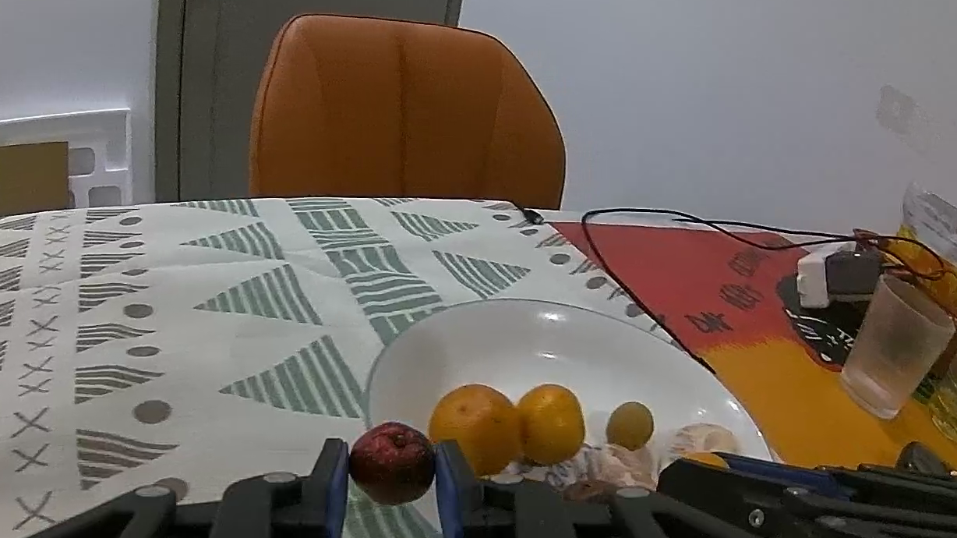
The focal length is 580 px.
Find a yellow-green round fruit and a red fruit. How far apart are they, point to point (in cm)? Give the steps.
Yellow-green round fruit: at (632, 426), depth: about 28.0 cm
Red fruit: at (393, 458), depth: about 13.8 cm
Offset in the image plane: about 12.5 cm
Depth offset = 28.0 - 13.8 = 14.2 cm
Distance = sqrt(offset in the image plane^2 + depth offset^2) = sqrt(12.5^2 + 14.2^2) = 18.9 cm
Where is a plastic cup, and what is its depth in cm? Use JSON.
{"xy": [888, 373], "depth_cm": 34.8}
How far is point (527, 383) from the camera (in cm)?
32.0
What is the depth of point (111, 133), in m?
1.45
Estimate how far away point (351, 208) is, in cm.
51.4
